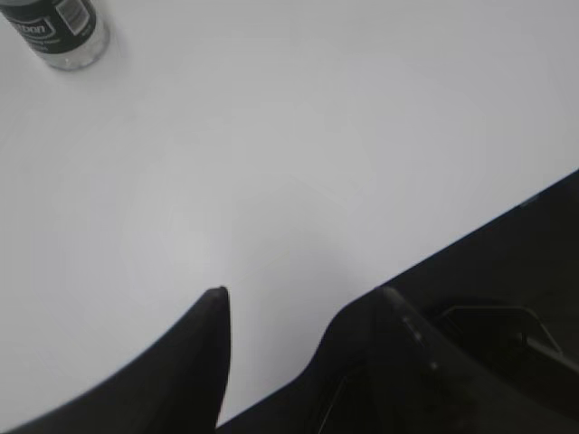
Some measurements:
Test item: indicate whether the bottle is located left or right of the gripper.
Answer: Left, no doubt.
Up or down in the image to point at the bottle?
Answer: Go up to aim at the bottle.
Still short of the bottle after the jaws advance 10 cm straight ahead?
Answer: Yes.
